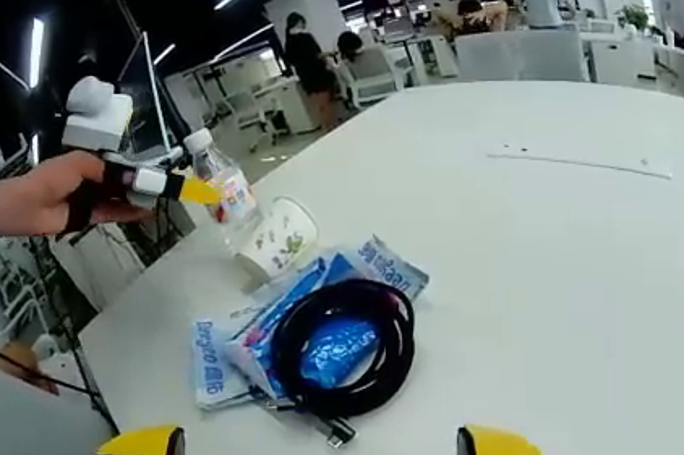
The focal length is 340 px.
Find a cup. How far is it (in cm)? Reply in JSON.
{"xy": [286, 232], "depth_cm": 35.5}
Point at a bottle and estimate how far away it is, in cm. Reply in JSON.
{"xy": [239, 214], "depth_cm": 39.5}
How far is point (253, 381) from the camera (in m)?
0.26
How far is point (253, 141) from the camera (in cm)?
459.6
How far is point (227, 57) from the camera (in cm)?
415.6
